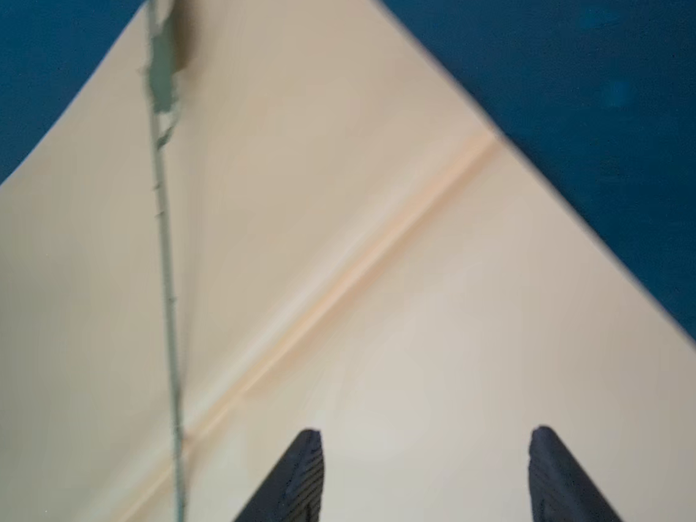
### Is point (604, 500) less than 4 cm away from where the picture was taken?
No.

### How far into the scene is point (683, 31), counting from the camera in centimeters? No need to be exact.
18 cm.

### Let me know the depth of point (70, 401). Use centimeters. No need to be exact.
40 cm.

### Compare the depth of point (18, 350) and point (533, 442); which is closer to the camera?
Point (533, 442).

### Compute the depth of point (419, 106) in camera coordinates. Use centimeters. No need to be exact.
25 cm.

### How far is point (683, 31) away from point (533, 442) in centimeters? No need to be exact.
22 cm.

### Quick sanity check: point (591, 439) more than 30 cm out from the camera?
No.

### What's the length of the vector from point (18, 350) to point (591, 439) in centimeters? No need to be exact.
47 cm.

